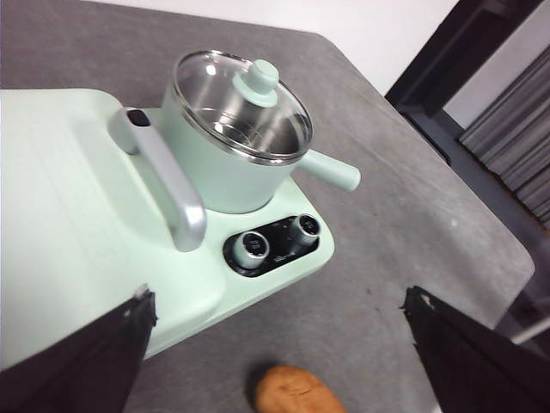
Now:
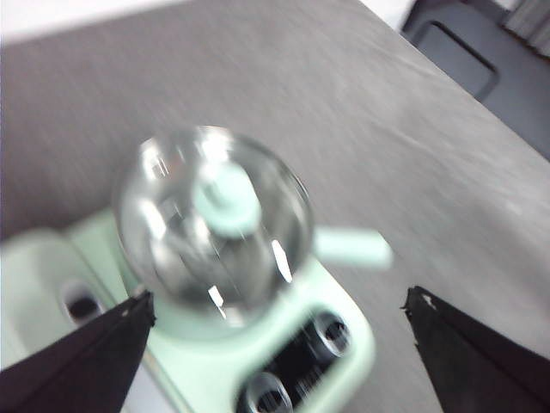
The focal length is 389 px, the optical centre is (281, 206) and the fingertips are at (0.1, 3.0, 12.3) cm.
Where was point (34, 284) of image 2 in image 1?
[92, 113]
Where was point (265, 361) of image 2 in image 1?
[253, 227]
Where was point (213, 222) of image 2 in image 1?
[244, 94]
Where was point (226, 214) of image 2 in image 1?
[255, 91]
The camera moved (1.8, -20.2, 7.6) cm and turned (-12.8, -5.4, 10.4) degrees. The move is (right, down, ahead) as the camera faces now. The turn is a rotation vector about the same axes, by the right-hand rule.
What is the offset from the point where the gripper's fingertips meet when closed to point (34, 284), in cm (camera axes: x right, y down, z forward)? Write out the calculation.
In image 1: (92, 113)
Lens distortion: small
With the camera's turn undone = (92, 113) rotated by (12.8, 5.4, -10.4) degrees = (102, 56)
Parallax in y = 56 - 284 = -228 px
Pixels from centre = 56 - 206 = -150 px
Depth = (focal length * move down - pixels from centre * move ahead) / parallax = (389 * (-20.2) - (-150) * 7.6) / (-228) = (-7857.8 - (-1140)) / (-228) = -6717.8 / (-228) = 29.5 cm
Right of the camera: about -18.6 cm
Down from the camera: about 5.8 cm
From the fingertips = (right, down, depth) - fingertips = (-18.6, 5.8, 29.5) - (0.1, 3.0, 12.3) = (-18.7, 2.8, 17.2) cm
Between the fingers? no
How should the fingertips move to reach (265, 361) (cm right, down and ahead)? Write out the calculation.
In image 1: (253, 227)
Lens distortion: small
With the camera's turn undone = (253, 227) rotated by (12.8, 5.4, -10.4) degrees = (286, 141)
Parallax in y = 141 - 361 = -220 px
Pixels from centre = 141 - 206 = -65 px
Depth = (focal length * move down - pixels from centre * move ahead) / parallax = (389 * (-20.2) - (-65) * 7.6) / (-220) = (-7857.8 - (-494)) / (-220) = -7363.8 / (-220) = 33.5 cm
Right of the camera = (x - centre x) * depth / focal length = (265 - 281) * 33.5 / 389 = -1.4 cm
Down from the camera = (y - centre y) * depth / focal length = (361 - 206) * 33.5 / 389 = 13.3 cm
From the fingertips = (right, down, depth) - fingertips = (-1.4, 13.3, 33.5) - (0.1, 3.0, 12.3) = (-1.5, 10.3, 21.2) cm
Between the fingers? no
